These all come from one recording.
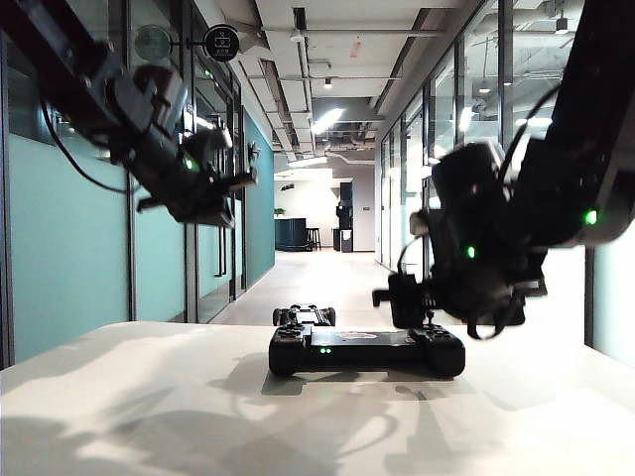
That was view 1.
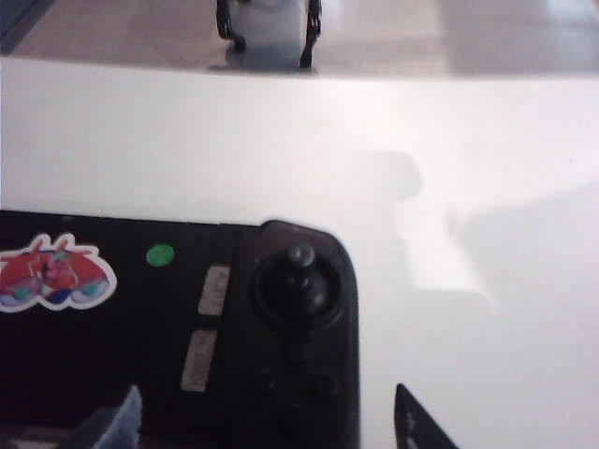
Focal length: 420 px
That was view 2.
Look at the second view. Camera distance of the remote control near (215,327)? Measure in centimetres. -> 14.2 centimetres
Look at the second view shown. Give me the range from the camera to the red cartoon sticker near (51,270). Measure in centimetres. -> 15.6 centimetres
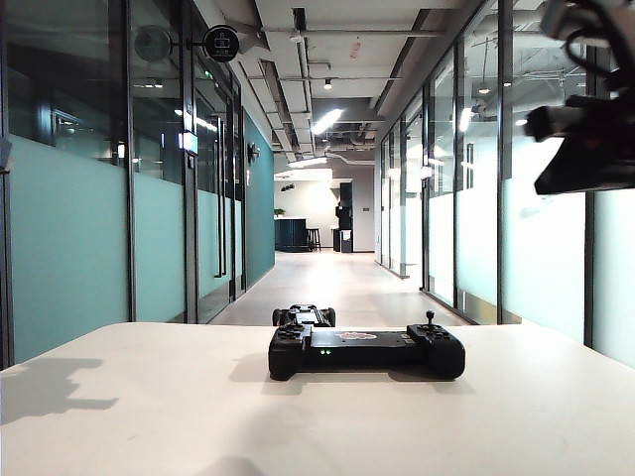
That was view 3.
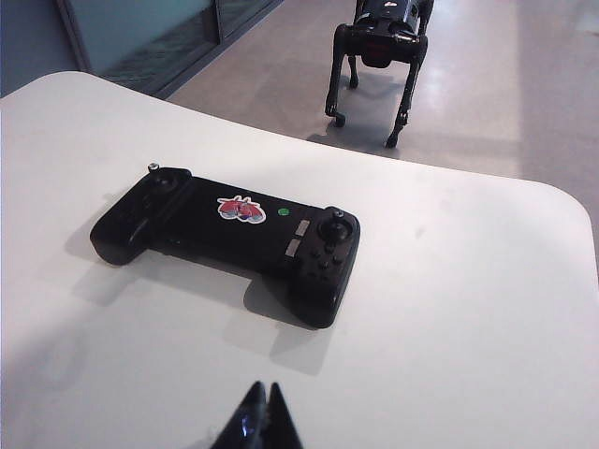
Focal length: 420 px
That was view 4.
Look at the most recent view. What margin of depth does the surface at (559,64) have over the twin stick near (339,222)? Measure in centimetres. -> 191.9 centimetres
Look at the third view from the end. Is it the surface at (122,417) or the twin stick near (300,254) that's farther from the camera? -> the twin stick near (300,254)
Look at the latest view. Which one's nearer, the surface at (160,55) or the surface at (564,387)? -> the surface at (564,387)
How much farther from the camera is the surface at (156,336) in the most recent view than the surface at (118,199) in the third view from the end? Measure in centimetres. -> 11.8 centimetres
